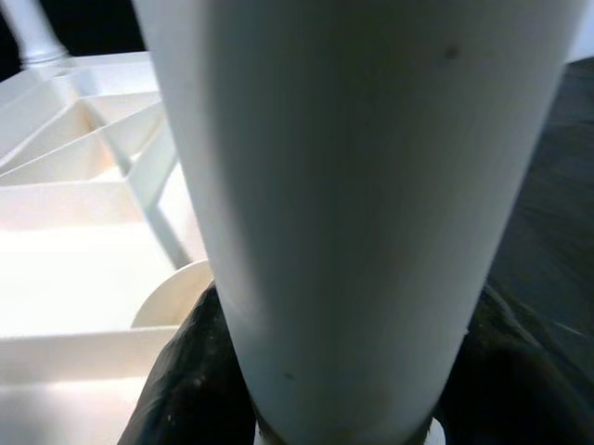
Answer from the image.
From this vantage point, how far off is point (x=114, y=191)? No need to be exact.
About 0.25 meters
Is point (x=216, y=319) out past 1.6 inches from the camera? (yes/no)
Yes
